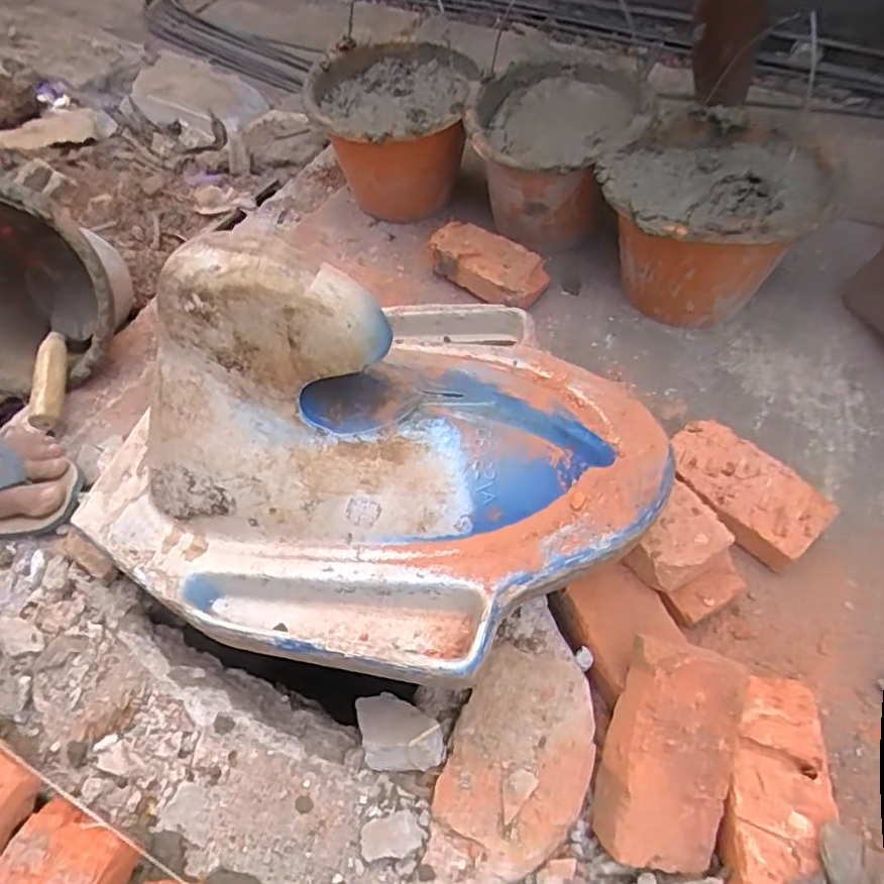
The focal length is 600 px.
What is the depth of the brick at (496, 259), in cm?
80.7
